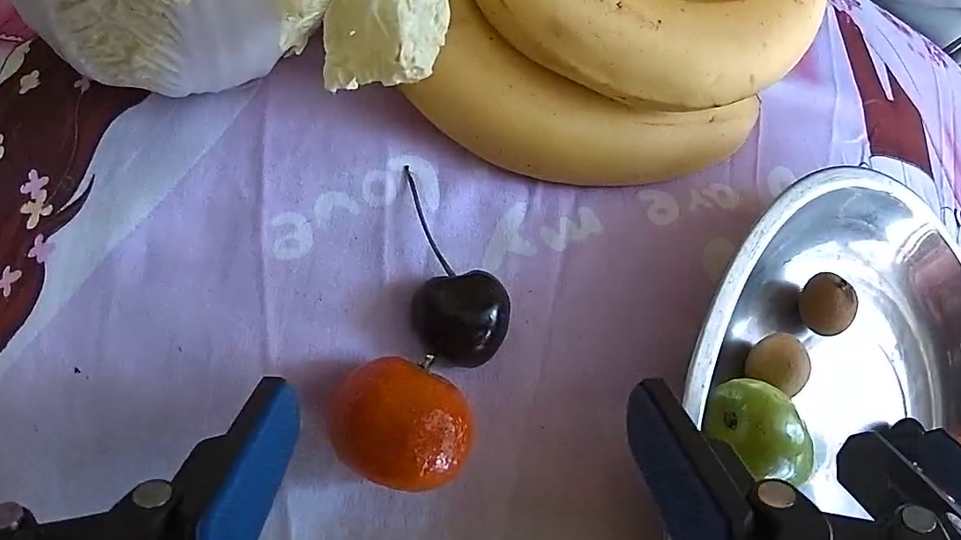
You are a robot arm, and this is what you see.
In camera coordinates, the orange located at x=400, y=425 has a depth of 12.4 centimeters.
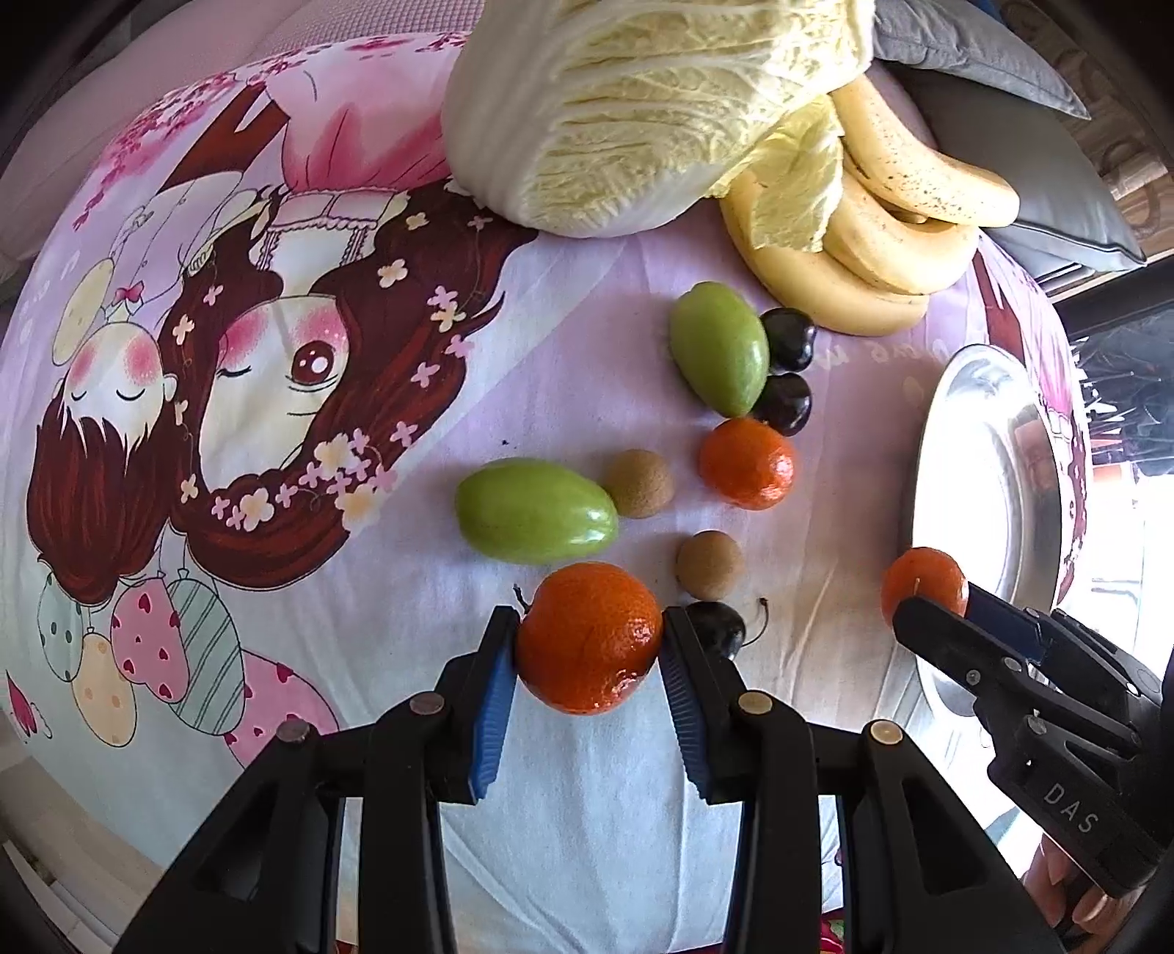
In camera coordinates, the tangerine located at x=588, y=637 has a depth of 10.1 centimeters.
